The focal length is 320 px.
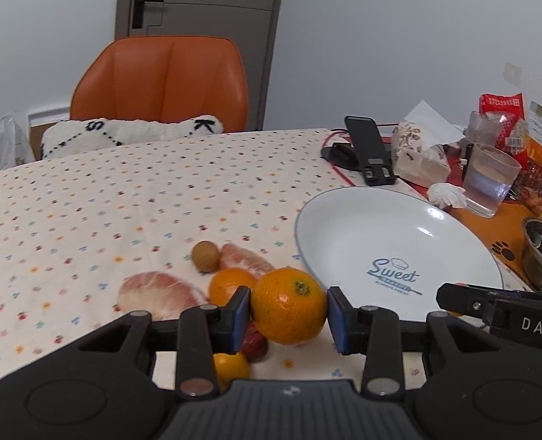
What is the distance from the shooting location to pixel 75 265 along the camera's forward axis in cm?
24.8

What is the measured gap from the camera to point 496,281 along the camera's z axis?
23.7cm

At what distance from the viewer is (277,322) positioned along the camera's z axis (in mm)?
133

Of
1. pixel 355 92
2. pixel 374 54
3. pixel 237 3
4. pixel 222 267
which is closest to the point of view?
pixel 222 267

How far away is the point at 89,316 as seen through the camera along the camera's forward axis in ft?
0.686

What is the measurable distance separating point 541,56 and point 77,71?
1.851 m

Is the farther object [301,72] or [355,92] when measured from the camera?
[301,72]

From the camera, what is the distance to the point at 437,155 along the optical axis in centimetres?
44.1

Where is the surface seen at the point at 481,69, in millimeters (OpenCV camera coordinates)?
(594, -432, 683)

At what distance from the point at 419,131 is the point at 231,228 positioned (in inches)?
14.34

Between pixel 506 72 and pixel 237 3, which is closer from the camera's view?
pixel 506 72

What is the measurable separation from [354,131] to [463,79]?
600 mm

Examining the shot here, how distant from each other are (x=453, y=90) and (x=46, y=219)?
1.025m

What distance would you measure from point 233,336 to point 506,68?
3.078 ft

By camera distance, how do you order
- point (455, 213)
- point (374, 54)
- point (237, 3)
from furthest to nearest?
point (237, 3)
point (374, 54)
point (455, 213)

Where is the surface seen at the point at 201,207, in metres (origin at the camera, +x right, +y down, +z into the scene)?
(-0.076, -0.014, 0.344)

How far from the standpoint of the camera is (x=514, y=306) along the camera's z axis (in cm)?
11.8

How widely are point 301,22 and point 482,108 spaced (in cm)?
115.4

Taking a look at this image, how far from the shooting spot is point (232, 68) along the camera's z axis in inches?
27.33

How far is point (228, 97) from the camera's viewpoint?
698 mm

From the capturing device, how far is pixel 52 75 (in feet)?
3.893

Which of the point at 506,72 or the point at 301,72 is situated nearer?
the point at 506,72

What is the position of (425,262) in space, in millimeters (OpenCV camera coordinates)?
(159, 45, 300)
